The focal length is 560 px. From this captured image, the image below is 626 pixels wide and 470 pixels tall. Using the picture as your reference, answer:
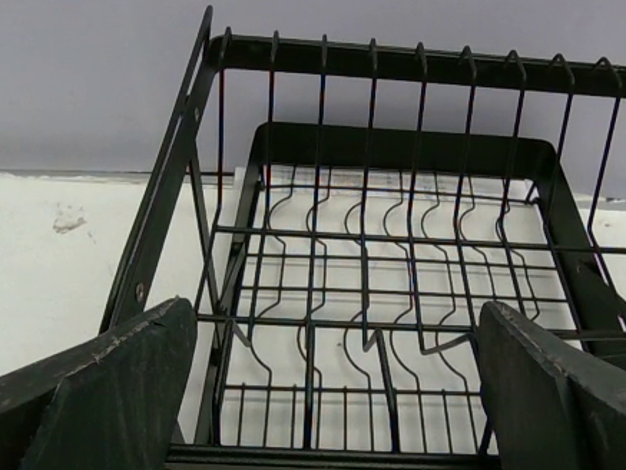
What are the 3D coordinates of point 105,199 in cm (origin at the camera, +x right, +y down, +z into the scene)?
(-18.7, -3.1, 52.4)

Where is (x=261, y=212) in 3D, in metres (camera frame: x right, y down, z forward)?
(-0.046, -0.020, 0.515)

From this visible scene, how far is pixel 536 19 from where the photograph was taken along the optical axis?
458 millimetres

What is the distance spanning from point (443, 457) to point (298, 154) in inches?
17.01

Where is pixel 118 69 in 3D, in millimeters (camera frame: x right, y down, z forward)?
(-166, -141, 495)

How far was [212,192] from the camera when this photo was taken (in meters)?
0.541

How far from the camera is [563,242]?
0.477m

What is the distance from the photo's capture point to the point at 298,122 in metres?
0.538

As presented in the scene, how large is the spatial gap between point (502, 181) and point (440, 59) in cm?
32.6

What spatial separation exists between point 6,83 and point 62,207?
0.371 feet

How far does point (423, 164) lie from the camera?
0.553 metres

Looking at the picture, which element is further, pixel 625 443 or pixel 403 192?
pixel 403 192

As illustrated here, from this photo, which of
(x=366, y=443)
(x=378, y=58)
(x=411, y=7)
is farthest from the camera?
(x=411, y=7)

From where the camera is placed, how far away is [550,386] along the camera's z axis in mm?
90

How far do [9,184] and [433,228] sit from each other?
39.0 centimetres

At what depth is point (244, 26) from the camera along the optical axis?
46.7 centimetres

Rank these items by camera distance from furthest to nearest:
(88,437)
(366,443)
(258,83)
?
(258,83)
(366,443)
(88,437)

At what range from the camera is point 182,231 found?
504 millimetres

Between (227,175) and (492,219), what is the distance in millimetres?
260

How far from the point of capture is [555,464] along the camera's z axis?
3.50 inches

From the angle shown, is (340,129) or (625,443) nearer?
(625,443)

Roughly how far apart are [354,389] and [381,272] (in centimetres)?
11.3

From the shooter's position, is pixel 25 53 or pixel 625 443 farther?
pixel 25 53
